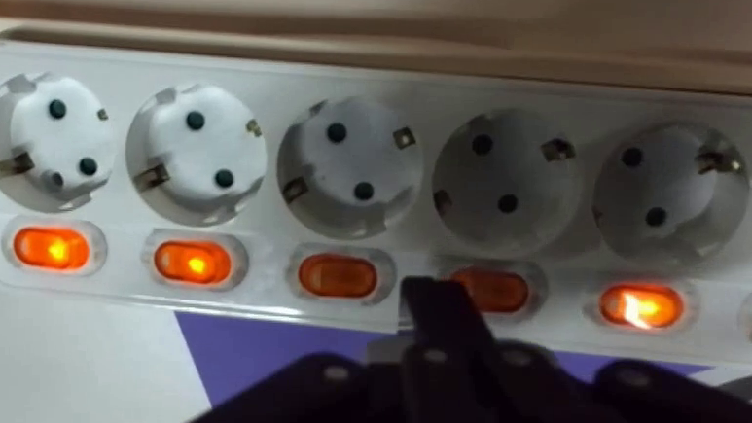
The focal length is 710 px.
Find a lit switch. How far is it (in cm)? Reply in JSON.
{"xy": [641, 305], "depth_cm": 19.6}
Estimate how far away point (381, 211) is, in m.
0.207
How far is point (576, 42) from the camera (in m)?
0.215
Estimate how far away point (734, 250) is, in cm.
19.0
